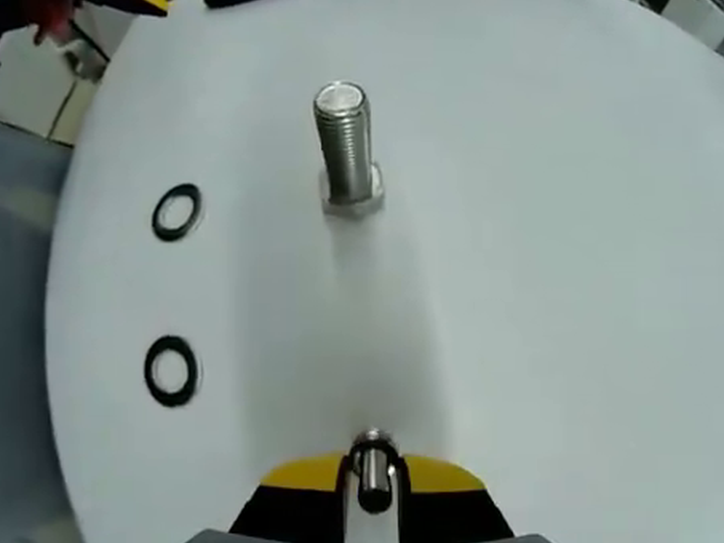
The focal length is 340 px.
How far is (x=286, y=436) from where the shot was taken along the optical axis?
0.132 m

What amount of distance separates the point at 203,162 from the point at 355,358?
142 mm

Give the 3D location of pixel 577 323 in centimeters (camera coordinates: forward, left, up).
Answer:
(14.2, -10.7, -2.3)

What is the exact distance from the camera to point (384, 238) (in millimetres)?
158

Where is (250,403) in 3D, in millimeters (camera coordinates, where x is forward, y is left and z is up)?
(137, 50, -58)

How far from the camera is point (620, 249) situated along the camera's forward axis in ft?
0.503

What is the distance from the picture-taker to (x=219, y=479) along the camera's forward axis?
126 millimetres

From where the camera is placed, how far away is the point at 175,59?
21.8 centimetres

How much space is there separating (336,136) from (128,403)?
6.44 inches

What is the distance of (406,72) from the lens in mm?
193

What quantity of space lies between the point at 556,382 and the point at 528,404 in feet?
0.061

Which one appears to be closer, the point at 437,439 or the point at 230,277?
the point at 437,439

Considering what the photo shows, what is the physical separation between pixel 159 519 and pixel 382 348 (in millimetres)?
153

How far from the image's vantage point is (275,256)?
0.517 ft

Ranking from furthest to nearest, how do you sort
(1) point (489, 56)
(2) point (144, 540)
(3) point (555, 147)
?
(1) point (489, 56) > (3) point (555, 147) > (2) point (144, 540)

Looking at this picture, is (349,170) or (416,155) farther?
(416,155)

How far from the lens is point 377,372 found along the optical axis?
0.458 feet
